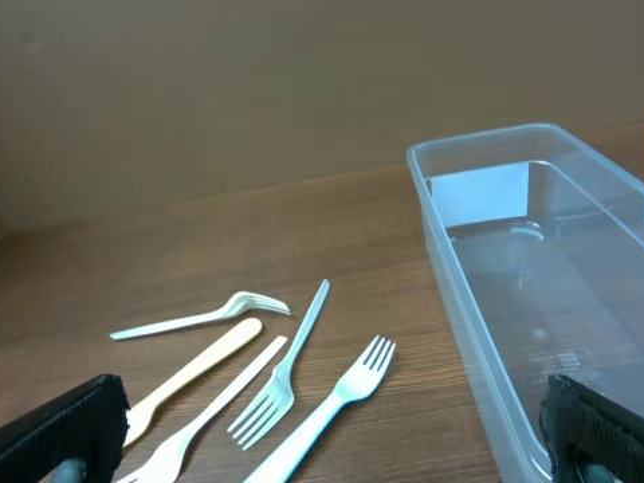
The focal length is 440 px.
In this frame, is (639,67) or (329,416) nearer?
(329,416)

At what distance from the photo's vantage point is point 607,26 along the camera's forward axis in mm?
506

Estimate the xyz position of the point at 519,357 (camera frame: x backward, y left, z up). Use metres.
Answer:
(-0.293, -0.136, -0.080)

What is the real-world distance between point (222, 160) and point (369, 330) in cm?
36.5

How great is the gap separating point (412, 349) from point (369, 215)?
211mm

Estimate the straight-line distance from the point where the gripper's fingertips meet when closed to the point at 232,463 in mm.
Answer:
213

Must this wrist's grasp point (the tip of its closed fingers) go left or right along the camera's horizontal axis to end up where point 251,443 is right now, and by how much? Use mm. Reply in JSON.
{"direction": "left", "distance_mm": 47}

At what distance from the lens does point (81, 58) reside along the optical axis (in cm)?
53.7

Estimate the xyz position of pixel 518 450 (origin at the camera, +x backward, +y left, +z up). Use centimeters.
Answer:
(-15.5, -7.1, -7.6)

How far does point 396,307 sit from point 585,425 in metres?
0.28

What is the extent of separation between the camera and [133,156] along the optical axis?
1.986ft

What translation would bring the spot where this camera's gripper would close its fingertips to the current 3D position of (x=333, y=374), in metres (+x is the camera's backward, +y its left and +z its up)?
(-0.220, -0.006, -0.063)

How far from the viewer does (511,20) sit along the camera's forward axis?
50.6 centimetres

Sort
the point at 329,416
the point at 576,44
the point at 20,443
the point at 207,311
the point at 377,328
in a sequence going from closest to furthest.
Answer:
the point at 20,443 < the point at 329,416 < the point at 377,328 < the point at 207,311 < the point at 576,44

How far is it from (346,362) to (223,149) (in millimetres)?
382

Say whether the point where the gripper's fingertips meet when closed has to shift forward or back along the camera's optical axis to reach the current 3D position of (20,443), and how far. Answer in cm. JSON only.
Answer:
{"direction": "back", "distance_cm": 2.9}

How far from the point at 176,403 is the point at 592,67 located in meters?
0.60

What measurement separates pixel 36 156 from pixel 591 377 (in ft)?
2.26

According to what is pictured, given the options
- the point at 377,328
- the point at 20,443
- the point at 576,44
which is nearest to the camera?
the point at 20,443

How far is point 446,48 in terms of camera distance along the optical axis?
524mm

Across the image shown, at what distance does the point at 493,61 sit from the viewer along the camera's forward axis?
53.1 cm

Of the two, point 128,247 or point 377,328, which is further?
point 128,247

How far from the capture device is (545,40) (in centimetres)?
51.7

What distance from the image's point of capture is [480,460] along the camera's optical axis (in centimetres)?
24.0

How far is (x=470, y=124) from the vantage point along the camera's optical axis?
575 mm

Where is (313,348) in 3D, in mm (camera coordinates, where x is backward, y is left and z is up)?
(-341, 7, -83)

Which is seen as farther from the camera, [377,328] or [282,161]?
[282,161]
